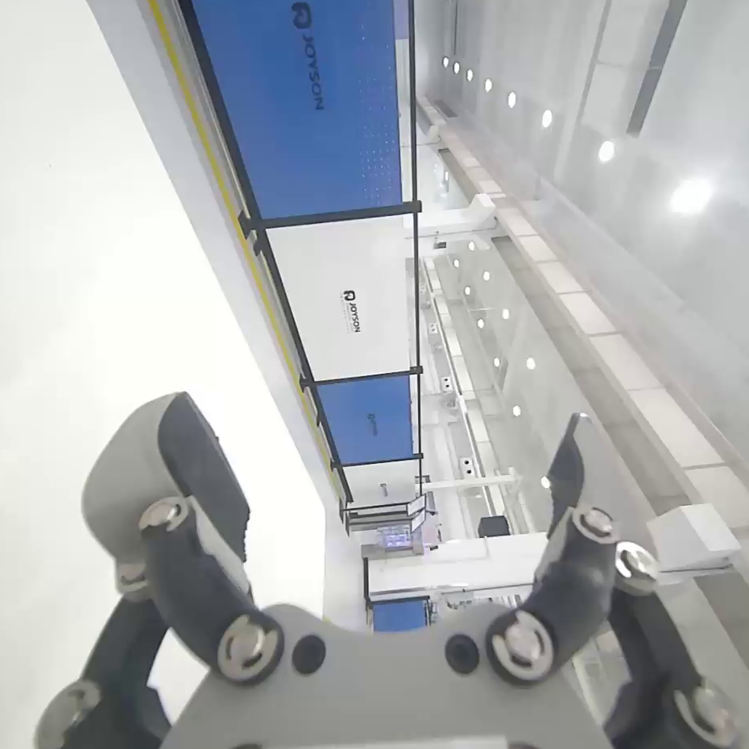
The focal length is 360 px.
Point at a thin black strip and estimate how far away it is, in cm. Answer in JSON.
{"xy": [403, 208], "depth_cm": 197.0}
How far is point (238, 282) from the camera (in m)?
2.159
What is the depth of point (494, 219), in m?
5.783
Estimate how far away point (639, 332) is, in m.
3.976
